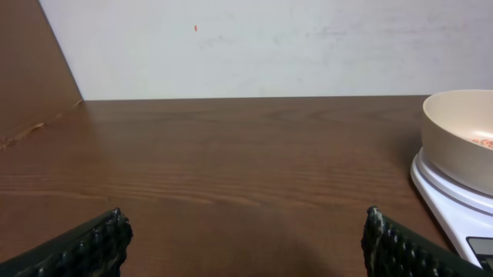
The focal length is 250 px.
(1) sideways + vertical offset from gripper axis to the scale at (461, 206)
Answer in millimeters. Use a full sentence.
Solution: It's 231 mm right and 111 mm down in the gripper's frame.
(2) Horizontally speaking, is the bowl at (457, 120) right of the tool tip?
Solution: yes
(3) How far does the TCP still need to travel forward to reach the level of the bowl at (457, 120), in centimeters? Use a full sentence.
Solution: Ignoring sideways offset, the bowl at (457, 120) is ahead of the fingertips along the gripper's pointing direction by 24.5 cm.
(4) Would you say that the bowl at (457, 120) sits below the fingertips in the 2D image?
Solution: No.
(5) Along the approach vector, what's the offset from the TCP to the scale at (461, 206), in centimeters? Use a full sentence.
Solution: Along the gripper's pointing direction, the scale at (461, 206) lies ahead of the fingertips by 13.8 cm.
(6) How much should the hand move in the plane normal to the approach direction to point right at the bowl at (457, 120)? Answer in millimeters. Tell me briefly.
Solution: It's 287 mm right and 54 mm down.
